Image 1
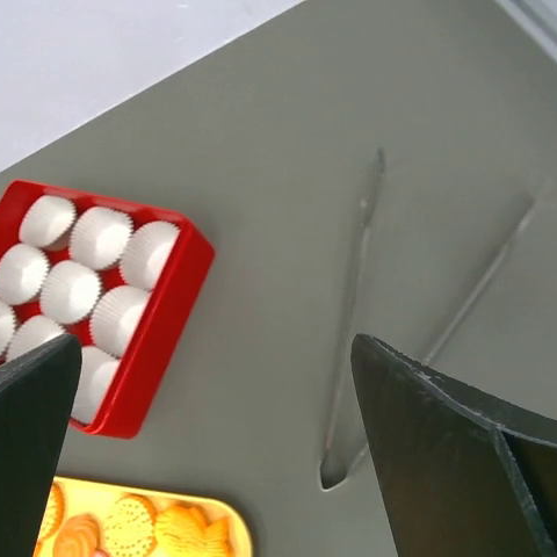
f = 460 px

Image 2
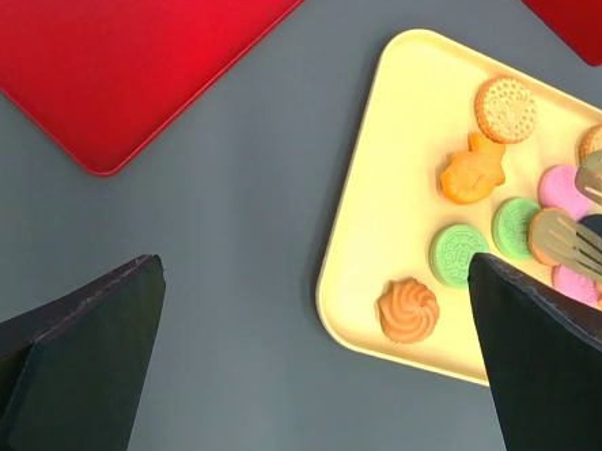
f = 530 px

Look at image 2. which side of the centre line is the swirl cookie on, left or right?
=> Right.
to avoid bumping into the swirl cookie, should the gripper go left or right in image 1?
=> Right.
